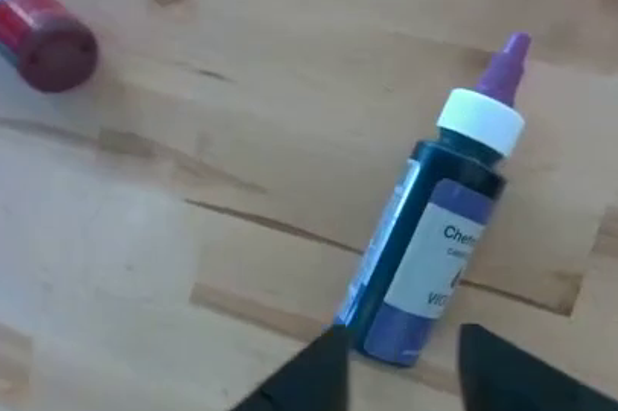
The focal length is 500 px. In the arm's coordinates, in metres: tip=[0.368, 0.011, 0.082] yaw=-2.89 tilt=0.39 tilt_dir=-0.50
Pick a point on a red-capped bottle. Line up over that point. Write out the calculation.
Red-capped bottle: pixel (28, 26)
Spot straight below the gripper: (453, 298)
Offset right in the picture ≈ -0.171 m
Offset up in the picture ≈ 0.106 m
Picture right, in the arm's axes = (cos(yaw), sin(yaw)) = (cos(-2.89), sin(-2.89)) = (-0.969, -0.249)
Picture up, in the arm's axes = (-sin(yaw), cos(yaw)) = (0.249, -0.969)
Move = offset right · picture right + offset up · picture up = -0.171 · (-0.969, -0.249) + 0.106 · (0.249, -0.969) = (0.192, -0.060) m
Target = tip + move = (0.368, 0.011) + (0.192, -0.060) = (0.560, -0.049) m
Distance to move = √(0.192² + (-0.060)²) = 0.201 m
Lined up before moving (within 0.02 m)? 0.201 ≥ 0.02, so no
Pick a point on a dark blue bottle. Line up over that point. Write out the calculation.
Dark blue bottle: pixel (426, 268)
Spot straight below the gripper: (453, 298)
Offset right in the picture ≈ -0.008 m
Offset up in the picture ≈ 0.012 m
Picture right, in the arm's axes = (cos(yaw), sin(yaw)) = (cos(-2.89), sin(-2.89)) = (-0.969, -0.249)
Picture up, in the arm's axes = (-sin(yaw), cos(yaw)) = (0.249, -0.969)
Move = offset right · picture right + offset up · picture up = -0.008 · (-0.969, -0.249) + 0.012 · (0.249, -0.969) = (0.011, -0.010) m
Target = tip + move = (0.368, 0.011) + (0.011, -0.010) = (0.379, 0.001) m
Distance to move = √(0.011² + (-0.010)²) = 0.015 m
Lined up before moving (within 0.02 m)? 0.015 < 0.02, so yes
